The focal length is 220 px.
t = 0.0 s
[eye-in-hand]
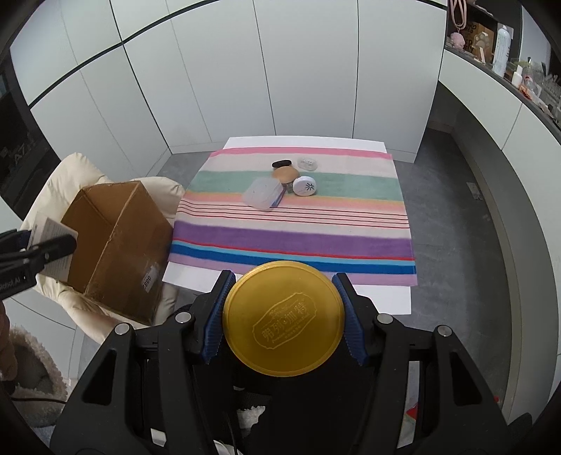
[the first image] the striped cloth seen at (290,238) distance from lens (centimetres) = 47
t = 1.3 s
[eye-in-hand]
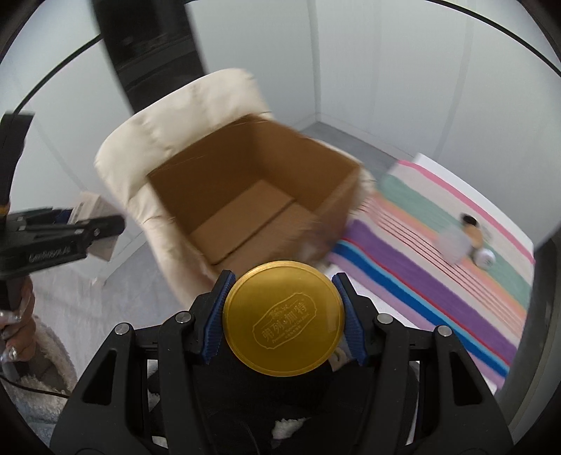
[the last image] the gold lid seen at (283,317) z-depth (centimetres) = 9
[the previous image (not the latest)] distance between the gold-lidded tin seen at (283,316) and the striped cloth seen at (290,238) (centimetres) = 38
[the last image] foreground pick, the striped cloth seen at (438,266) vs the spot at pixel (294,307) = spot at pixel (294,307)
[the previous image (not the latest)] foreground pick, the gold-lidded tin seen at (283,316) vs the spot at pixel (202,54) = gold-lidded tin seen at (283,316)
